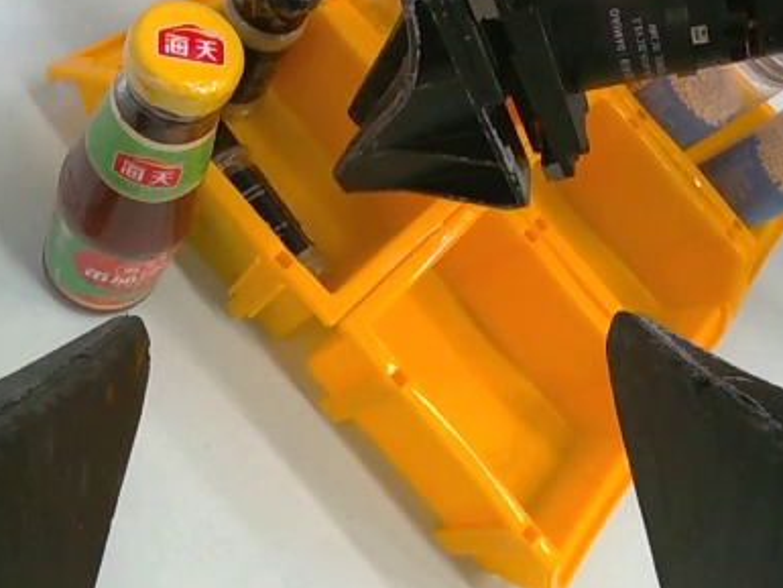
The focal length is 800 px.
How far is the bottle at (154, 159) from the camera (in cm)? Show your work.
True size ≈ 4.1 cm
Edges: (85, 136), (202, 175)
Apparent size = √((202 − 85)² + (175 − 136)²) = 123 px
Depth = focal length × true size / apparent size = 800 × 4.1 / 123 = 26.7 cm
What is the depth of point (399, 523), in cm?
40.2
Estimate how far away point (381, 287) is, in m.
0.356
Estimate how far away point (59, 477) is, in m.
0.109
